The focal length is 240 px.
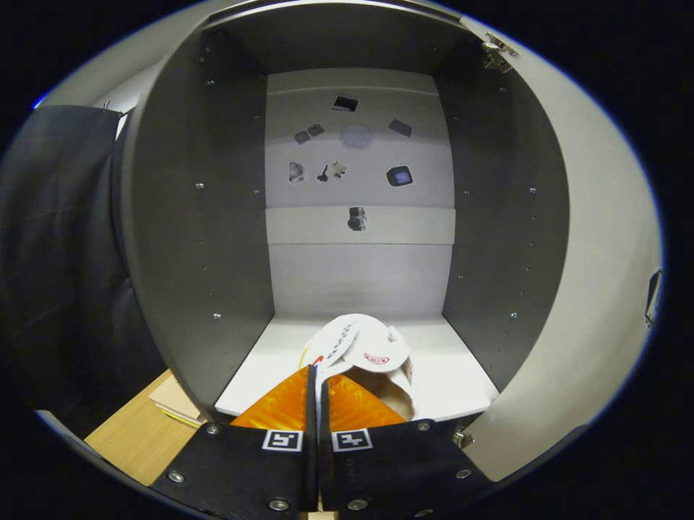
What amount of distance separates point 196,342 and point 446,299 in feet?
1.363

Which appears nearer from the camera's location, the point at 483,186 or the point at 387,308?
the point at 483,186

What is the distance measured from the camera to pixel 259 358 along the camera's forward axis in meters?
0.291

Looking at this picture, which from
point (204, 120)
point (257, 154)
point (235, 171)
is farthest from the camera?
point (257, 154)

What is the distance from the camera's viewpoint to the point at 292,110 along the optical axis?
353 millimetres

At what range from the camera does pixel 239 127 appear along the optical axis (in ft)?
0.854

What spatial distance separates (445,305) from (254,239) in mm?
371

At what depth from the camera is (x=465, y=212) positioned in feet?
1.156

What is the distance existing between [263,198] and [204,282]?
0.727 ft

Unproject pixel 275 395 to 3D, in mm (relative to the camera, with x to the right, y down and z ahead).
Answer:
(-33, 77, 95)

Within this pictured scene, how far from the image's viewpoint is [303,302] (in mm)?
428

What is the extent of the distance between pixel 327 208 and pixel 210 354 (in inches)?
12.13

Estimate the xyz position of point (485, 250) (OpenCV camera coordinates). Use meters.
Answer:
(0.196, -0.018, 0.294)

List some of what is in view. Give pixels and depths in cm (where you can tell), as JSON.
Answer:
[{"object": "pale back panel", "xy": [359, 165], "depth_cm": 38.2}, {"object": "metal hinge", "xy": [498, 52]}, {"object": "shoe cabinet", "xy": [197, 238], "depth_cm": 19.9}, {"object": "black cloth", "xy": [52, 261]}, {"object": "cabinet door", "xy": [601, 288]}]

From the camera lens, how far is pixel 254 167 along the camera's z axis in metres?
0.331

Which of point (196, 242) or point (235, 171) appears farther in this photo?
point (235, 171)

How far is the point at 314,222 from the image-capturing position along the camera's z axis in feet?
1.291

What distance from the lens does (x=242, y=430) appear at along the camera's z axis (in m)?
0.057
